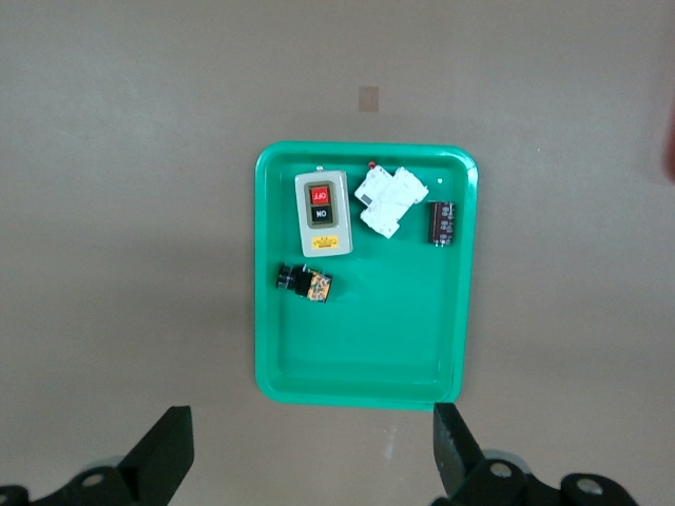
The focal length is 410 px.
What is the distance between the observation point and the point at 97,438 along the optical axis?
1.892 feet

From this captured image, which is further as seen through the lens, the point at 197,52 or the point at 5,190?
the point at 5,190

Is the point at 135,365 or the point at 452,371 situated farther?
the point at 135,365

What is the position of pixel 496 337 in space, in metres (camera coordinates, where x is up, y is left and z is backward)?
(-0.103, -0.198, -0.520)

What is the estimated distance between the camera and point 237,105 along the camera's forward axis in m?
0.50

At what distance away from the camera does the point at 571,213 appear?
49.2 cm

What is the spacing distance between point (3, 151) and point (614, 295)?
0.80 m

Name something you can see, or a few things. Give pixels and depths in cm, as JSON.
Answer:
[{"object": "green tray", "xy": [363, 375], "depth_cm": 54.0}]

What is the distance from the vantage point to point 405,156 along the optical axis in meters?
0.47

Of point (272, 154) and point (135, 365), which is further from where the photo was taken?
point (135, 365)

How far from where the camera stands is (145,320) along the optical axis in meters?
0.55

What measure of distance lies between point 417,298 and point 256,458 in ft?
1.03

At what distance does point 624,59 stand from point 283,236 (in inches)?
17.62

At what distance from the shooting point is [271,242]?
500mm

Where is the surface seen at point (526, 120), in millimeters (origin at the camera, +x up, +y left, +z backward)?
(162, -219, -479)

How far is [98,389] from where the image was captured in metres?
0.56

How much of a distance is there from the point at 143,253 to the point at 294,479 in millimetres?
371

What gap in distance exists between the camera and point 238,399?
0.55m
